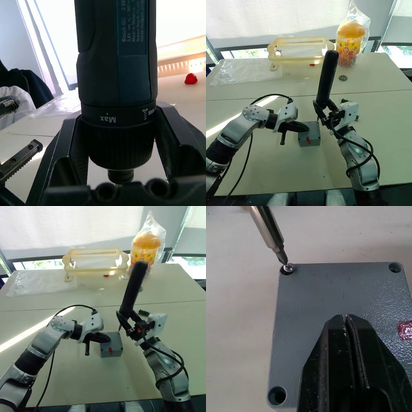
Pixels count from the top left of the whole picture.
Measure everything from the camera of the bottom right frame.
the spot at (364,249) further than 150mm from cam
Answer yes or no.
yes
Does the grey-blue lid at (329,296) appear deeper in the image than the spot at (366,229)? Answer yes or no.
no
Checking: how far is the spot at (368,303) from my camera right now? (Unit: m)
Estimated at 0.109m.
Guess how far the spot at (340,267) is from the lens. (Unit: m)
Around 0.118m.
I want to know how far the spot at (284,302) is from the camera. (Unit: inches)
Approximately 4.3in.
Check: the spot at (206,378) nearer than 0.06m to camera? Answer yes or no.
no
